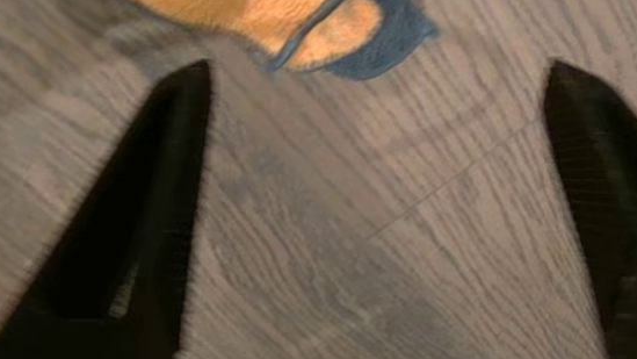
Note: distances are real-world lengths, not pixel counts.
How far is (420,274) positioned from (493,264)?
1.75 inches

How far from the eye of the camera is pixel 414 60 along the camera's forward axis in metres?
0.343

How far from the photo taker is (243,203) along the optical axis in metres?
0.367

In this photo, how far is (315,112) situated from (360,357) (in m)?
0.174

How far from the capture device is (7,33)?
0.961ft

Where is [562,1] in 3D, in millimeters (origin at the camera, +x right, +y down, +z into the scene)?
(112, -84, 342)

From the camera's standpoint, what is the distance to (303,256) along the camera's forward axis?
1.295 ft

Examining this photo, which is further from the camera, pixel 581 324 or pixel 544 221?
pixel 581 324

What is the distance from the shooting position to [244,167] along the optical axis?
35.4 cm

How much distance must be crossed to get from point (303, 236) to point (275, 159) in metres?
0.051

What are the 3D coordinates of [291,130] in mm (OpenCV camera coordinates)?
(-14, -24, 349)

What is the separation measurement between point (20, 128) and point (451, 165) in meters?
0.207

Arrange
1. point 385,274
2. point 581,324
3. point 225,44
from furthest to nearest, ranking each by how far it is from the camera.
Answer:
point 581,324 → point 385,274 → point 225,44

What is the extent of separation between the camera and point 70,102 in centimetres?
31.6

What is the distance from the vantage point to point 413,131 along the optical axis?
36.5 centimetres

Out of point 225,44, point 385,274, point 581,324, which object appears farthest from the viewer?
point 581,324

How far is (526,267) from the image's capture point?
0.440 meters

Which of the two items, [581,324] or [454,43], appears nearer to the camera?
[454,43]

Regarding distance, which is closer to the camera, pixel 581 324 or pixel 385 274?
pixel 385 274

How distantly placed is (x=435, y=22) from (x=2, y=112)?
19.2 centimetres

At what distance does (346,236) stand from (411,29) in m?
0.119

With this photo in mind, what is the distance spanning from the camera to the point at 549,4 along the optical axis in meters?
0.342

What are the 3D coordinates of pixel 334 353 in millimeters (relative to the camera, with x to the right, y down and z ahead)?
(7, 99, 443)
